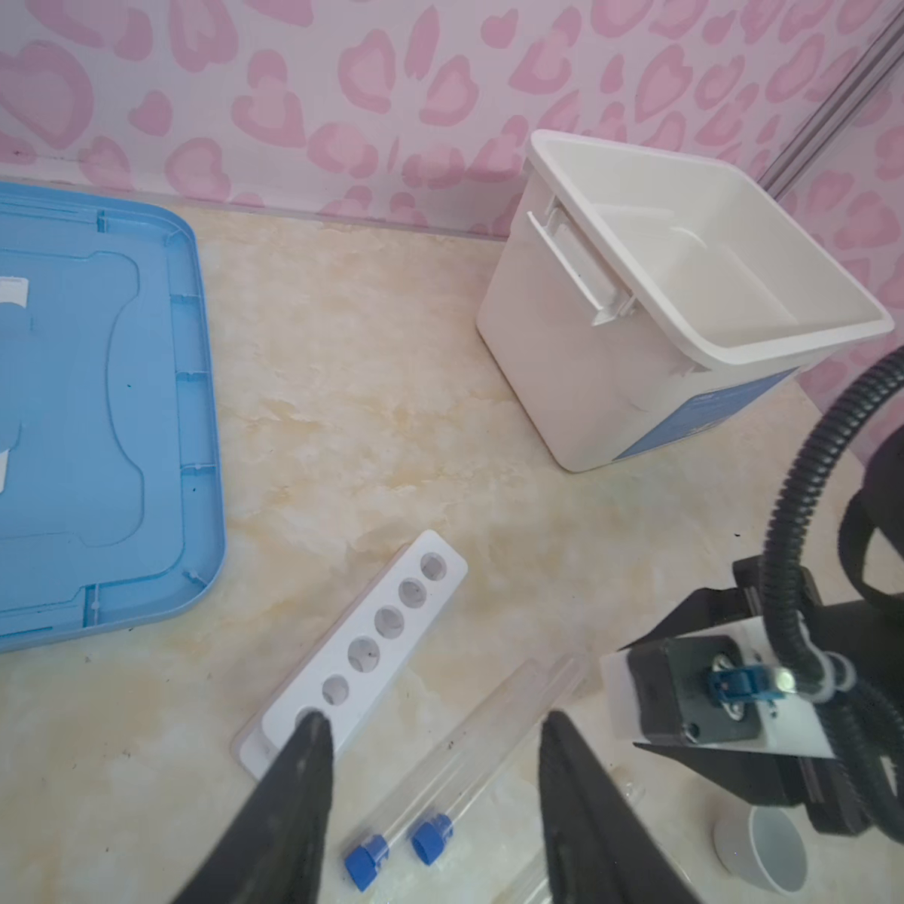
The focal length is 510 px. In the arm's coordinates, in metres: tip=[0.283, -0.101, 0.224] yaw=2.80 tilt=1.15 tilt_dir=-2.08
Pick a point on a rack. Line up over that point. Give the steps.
Rack: at (362, 649)
Spot straight below the gripper: (273, 825)
Offset right in the picture ≈ 0.030 m
Offset up in the picture ≈ 0.072 m
Picture right, in the arm's axes = (cos(yaw), sin(yaw)) = (cos(2.80), sin(2.80)) = (-0.942, 0.335)
Picture up, in the arm's axes = (-sin(yaw), cos(yaw)) = (-0.335, -0.942)
Move = offset right × picture right + offset up × picture up = 0.030 × (-0.942, 0.335) + 0.072 × (-0.335, -0.942) = (-0.052, -0.058) m
New position = tip + move = (0.283, -0.101) + (-0.052, -0.058) = (0.231, -0.159) m
Length of the move = √((-0.052)² + (-0.058)²) = 0.078 m
Lined up to begin with (within 0.02 m)? 0.078 ≥ 0.02, so no
